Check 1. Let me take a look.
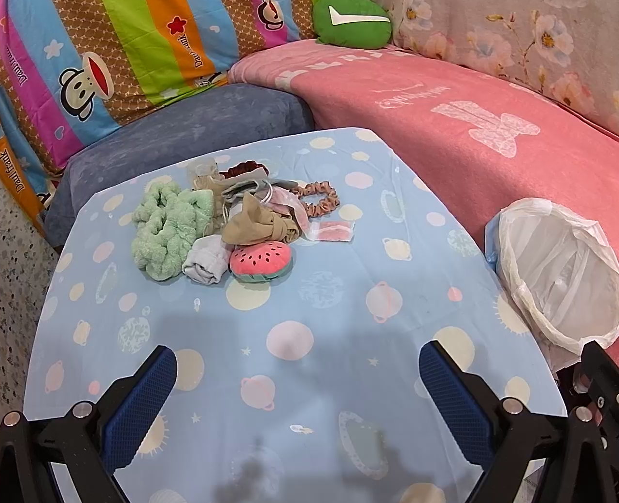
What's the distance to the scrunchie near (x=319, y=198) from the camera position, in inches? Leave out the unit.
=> 17.7
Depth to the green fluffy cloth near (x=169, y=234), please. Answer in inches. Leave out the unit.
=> 13.5
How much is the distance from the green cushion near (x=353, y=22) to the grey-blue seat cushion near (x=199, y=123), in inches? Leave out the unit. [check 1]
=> 33.5
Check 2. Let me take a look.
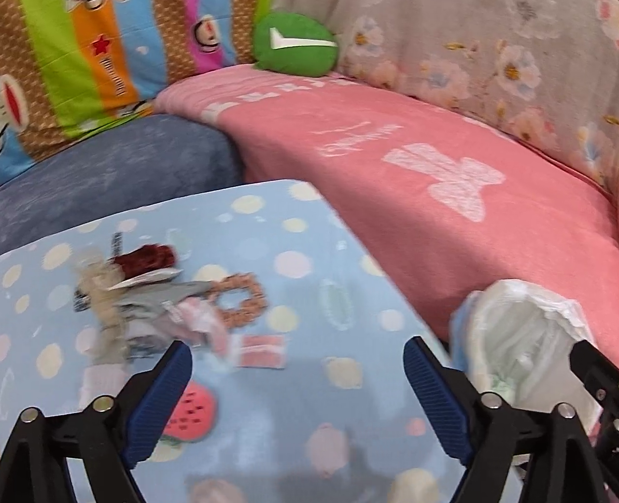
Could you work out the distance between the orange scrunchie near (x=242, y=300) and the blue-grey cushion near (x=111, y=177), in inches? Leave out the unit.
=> 19.0
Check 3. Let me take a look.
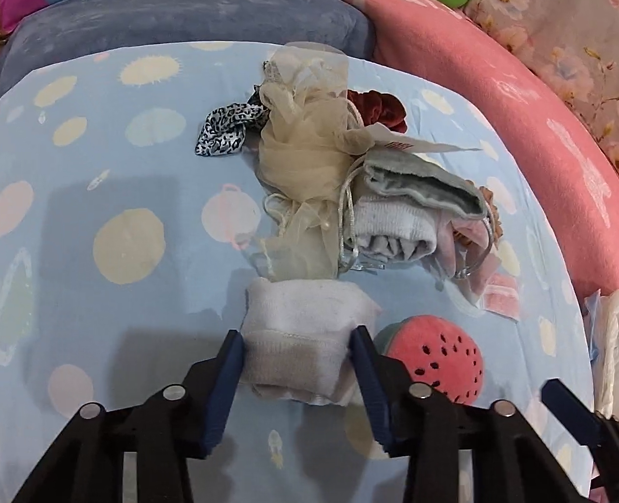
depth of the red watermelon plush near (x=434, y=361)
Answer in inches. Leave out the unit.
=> 5.0
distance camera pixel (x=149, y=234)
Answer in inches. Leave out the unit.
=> 6.0
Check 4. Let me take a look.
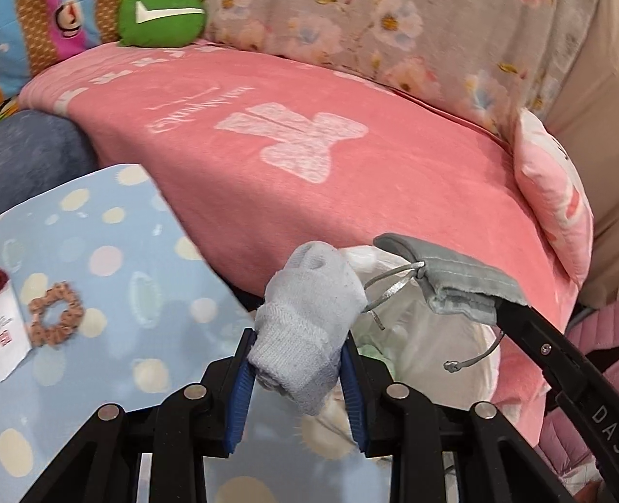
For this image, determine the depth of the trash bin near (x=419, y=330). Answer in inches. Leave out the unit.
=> 16.2
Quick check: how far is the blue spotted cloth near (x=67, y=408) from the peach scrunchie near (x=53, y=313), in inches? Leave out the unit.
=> 4.3
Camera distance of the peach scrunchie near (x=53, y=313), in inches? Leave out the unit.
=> 9.1
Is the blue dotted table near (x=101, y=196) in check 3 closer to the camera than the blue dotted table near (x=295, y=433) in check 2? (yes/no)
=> Yes.
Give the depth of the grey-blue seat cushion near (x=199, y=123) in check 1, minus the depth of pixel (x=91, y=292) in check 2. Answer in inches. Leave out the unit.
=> 19.5
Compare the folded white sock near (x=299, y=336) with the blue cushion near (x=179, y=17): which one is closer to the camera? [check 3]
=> folded white sock
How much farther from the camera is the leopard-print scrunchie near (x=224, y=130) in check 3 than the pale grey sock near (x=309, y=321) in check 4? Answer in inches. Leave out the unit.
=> 3.1
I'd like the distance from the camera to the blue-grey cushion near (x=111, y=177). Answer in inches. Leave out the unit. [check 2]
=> 21.6
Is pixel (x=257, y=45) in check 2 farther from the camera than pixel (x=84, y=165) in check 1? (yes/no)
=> Yes.
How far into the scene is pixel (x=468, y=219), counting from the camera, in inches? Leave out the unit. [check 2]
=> 16.6
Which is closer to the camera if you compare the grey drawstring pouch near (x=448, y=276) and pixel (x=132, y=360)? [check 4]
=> grey drawstring pouch near (x=448, y=276)
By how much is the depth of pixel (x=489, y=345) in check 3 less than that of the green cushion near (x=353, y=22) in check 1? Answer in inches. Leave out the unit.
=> 32.2
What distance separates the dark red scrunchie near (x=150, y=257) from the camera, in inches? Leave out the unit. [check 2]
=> 12.1
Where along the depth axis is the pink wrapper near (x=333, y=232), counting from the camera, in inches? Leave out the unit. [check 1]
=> 15.5
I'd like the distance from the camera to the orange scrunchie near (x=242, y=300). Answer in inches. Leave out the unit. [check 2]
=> 13.1
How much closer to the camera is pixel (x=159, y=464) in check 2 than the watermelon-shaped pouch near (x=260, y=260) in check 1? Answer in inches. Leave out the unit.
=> 5.7
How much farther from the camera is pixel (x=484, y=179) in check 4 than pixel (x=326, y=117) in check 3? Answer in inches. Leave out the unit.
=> 16.8
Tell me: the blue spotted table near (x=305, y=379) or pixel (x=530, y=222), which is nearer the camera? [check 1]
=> blue spotted table near (x=305, y=379)
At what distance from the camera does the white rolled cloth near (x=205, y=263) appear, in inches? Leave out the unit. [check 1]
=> 13.0
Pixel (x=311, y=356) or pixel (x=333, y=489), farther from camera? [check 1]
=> pixel (x=311, y=356)
